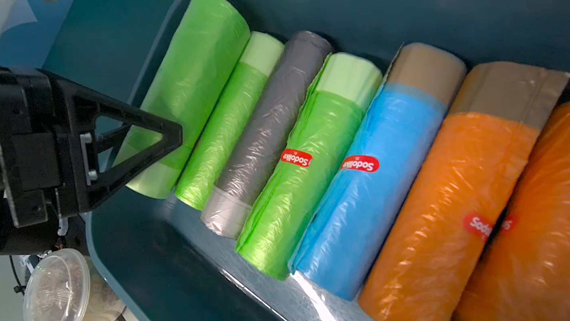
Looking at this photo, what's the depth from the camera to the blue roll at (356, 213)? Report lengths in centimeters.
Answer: approx. 16 centimeters
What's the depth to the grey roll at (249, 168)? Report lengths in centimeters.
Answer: approx. 20 centimeters
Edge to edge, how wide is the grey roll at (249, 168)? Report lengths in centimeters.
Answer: approx. 3 centimeters
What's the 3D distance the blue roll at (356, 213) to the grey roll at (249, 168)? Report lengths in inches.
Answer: approx. 3 inches
